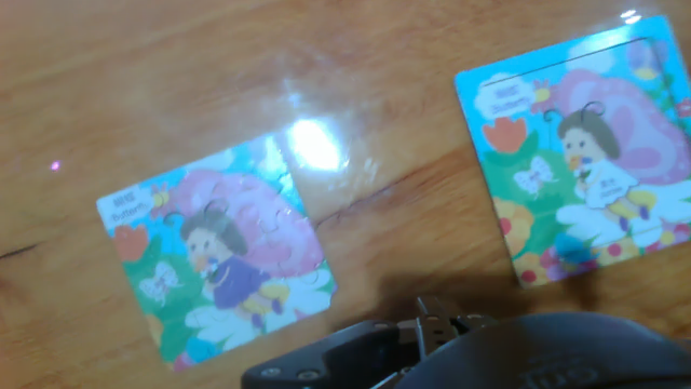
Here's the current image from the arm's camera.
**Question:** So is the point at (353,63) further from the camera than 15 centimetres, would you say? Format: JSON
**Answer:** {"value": true}

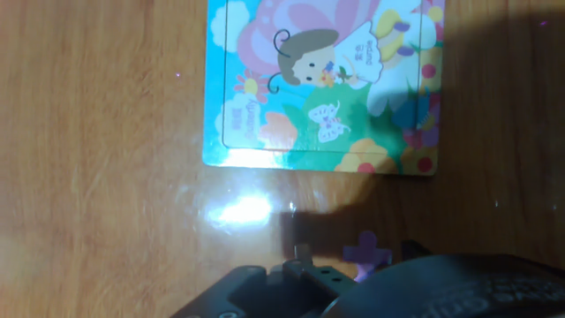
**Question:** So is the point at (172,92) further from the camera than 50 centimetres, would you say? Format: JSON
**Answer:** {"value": false}

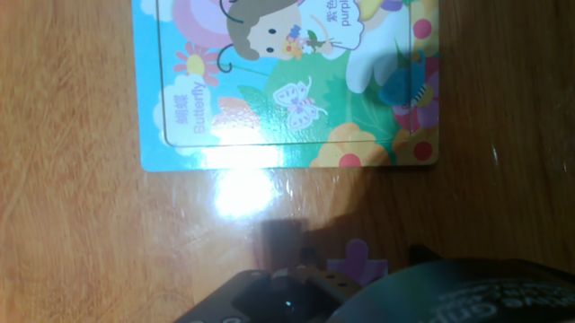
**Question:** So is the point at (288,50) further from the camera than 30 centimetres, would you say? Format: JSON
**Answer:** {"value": false}

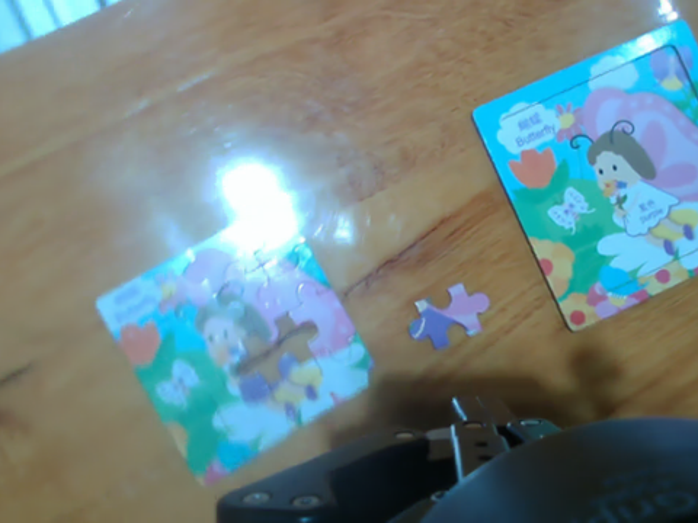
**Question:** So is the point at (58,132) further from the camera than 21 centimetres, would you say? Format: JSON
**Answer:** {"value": true}

